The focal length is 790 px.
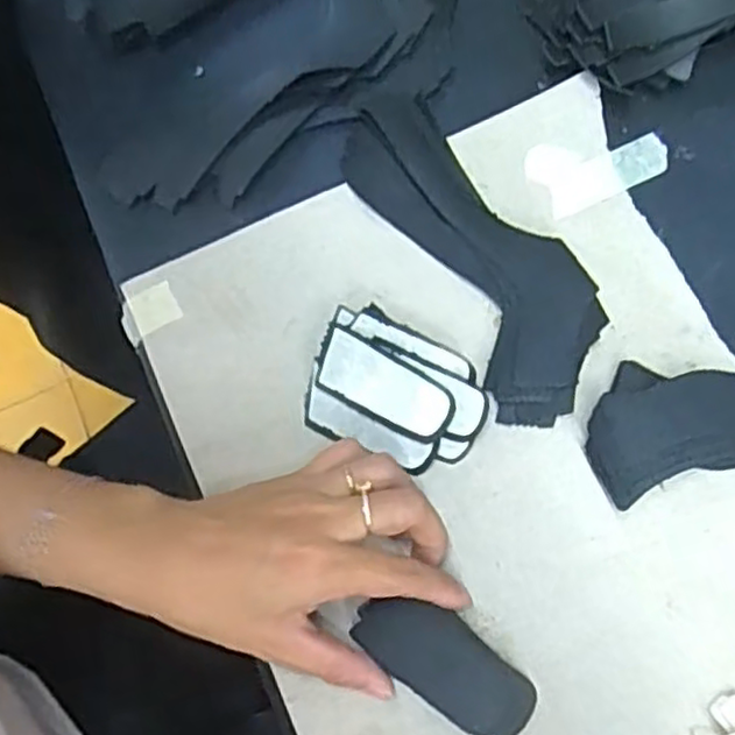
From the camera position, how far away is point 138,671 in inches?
16.82

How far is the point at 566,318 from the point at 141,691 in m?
0.294

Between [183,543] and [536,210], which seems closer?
[183,543]

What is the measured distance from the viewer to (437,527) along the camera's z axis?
347mm

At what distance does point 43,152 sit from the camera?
21.34 inches

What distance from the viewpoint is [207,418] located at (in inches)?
15.81

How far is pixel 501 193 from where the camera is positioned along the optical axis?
42.6cm

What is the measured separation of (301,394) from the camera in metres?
0.400

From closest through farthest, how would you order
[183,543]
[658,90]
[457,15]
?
[183,543] < [658,90] < [457,15]

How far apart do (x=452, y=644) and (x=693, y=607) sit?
0.114m

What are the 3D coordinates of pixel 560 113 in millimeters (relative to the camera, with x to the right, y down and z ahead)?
(107, -140, 431)

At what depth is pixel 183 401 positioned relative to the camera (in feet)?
1.337

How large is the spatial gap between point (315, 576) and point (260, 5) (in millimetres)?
337

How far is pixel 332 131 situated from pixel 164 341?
14.9 centimetres

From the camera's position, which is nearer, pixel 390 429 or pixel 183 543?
pixel 183 543

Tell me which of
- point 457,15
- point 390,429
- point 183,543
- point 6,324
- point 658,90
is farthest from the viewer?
point 6,324

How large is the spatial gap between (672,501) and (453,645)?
0.126 metres

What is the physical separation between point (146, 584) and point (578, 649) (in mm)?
194

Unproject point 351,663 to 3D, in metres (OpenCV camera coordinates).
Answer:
(-0.007, 0.130, 0.343)

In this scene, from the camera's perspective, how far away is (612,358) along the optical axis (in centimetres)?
39.4

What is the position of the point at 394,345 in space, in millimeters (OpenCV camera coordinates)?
(14, -11, 390)

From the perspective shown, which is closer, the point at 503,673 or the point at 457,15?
the point at 503,673

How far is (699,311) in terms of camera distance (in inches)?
15.55
